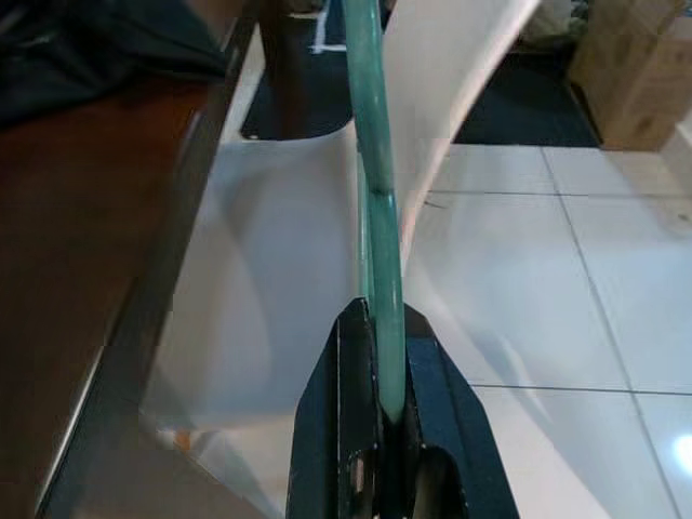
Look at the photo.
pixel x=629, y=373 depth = 34.2 inches
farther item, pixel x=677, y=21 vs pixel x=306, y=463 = pixel x=677, y=21
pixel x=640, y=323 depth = 36.5 inches
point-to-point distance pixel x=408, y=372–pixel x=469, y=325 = 36.2 inches
